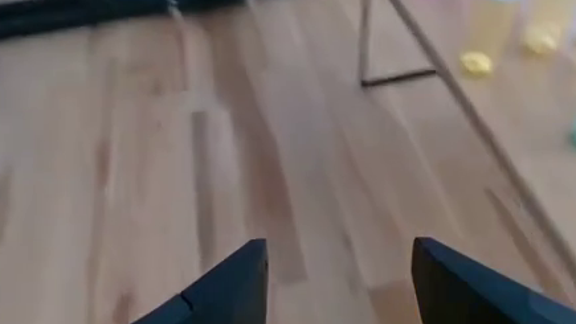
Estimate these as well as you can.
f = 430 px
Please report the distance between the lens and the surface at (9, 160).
~46.5 cm.

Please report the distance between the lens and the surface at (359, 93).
~48.7 cm.

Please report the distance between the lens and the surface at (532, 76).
~26.9 cm.

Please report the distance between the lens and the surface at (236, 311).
~7.3 cm.

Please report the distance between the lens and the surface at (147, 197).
~41.8 cm.

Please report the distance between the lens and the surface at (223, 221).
~39.3 cm.

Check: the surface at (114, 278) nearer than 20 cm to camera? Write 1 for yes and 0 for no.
0

